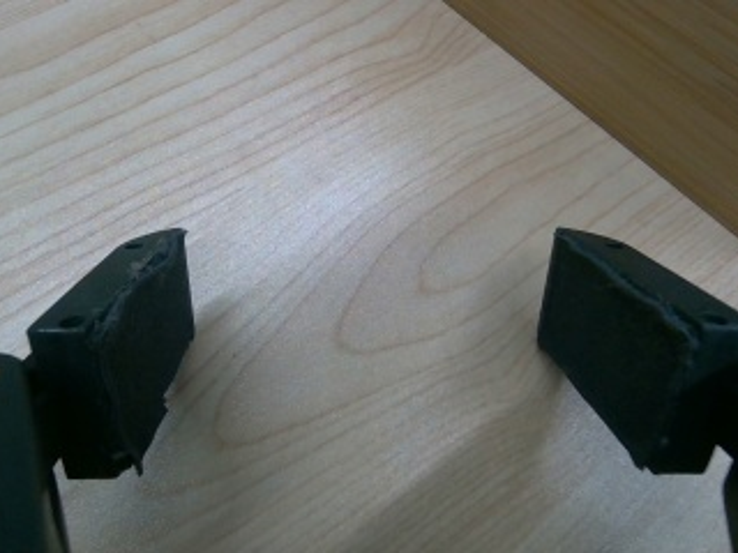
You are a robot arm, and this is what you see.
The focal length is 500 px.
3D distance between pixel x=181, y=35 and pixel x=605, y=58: 11 centimetres
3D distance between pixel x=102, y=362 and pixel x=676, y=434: 8 centimetres
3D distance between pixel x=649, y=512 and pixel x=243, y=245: 9 centimetres
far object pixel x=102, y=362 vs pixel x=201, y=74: Pixel x=201, y=74
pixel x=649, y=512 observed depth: 9 centimetres
